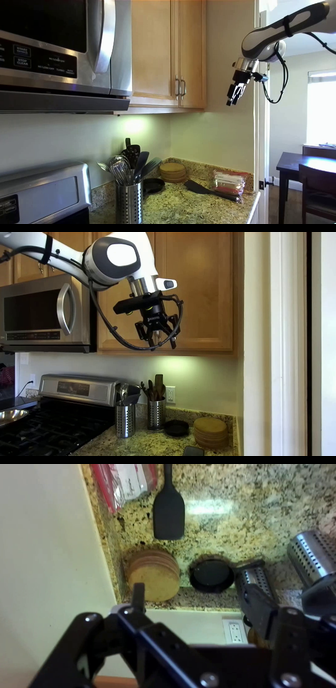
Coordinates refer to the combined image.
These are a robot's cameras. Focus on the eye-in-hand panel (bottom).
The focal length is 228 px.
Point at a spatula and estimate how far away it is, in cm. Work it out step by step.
Location: (169, 513)
Edges: (154, 502), (184, 502)
Size in pixels = 184 - 154 = 30 px
True size ~ 8.7 cm
Distance from the camera = focal length * true size / size in pixels = 228 * 8.7 / 30 = 66.1 cm
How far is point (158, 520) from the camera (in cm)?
69.1
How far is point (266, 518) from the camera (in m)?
0.68
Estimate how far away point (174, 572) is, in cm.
74.6
